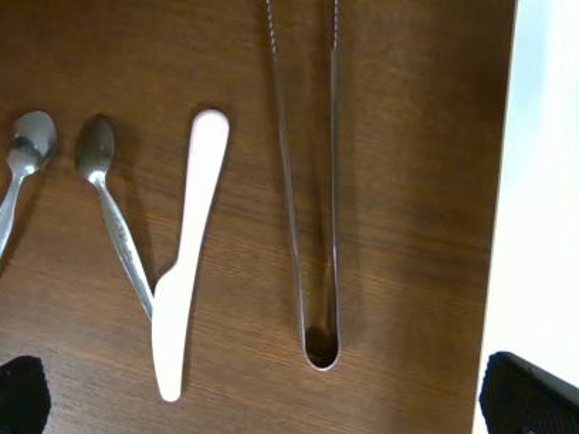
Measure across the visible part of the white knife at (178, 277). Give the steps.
Physical span ≈ 17.1 cm
Edge pixels: (158, 389), (210, 110)
Span in the image = √((210 - 158)² + (389 - 110)²) = 284 px
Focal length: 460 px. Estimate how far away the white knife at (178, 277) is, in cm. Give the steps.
Depth = focal length × physical span / span in the image = 460 × 17.1 / 284 = 27.7 cm
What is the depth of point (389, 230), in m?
0.271
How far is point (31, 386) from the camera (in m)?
0.091
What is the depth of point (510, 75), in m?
0.221
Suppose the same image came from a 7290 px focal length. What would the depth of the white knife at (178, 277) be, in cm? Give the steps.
Depth = focal length × physical span / span in the image = 7290 × 17.1 / 284 = 438.9 cm
